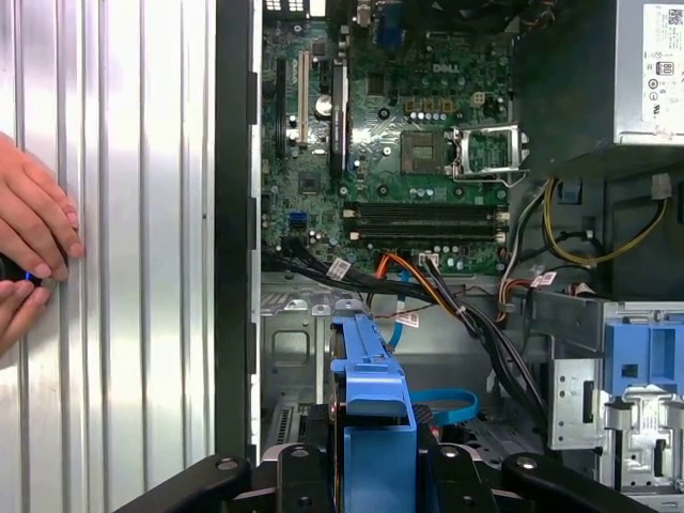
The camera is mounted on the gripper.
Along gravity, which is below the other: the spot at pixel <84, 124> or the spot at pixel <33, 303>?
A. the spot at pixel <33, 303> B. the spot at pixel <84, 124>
B. the spot at pixel <84, 124>
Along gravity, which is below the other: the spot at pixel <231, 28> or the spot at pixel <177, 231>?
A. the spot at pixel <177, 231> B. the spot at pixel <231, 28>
A. the spot at pixel <177, 231>
